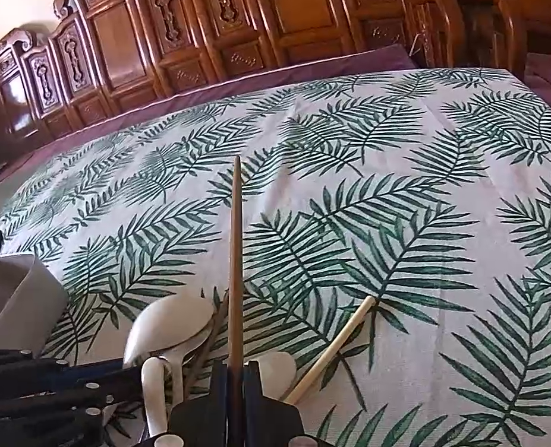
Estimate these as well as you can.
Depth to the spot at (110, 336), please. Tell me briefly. The spot at (110, 336) sits 244 mm from the camera.
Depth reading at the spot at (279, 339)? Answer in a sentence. From the viewpoint of this photo, the spot at (279, 339) is 209 mm away.
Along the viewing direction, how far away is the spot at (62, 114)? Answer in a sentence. Along the camera's viewing axis, the spot at (62, 114) is 1413 mm out.
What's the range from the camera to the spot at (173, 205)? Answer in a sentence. From the viewpoint of this photo, the spot at (173, 205) is 367 mm away.
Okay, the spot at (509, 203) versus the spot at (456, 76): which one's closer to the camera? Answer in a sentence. Between the spot at (509, 203) and the spot at (456, 76), the lens is nearest to the spot at (509, 203).
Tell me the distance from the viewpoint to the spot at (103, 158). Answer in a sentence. The z-distance from the camera to the spot at (103, 158) is 579 mm.
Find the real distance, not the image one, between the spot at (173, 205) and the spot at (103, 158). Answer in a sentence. The straight-line distance between the spot at (173, 205) and the spot at (103, 158) is 301 mm.
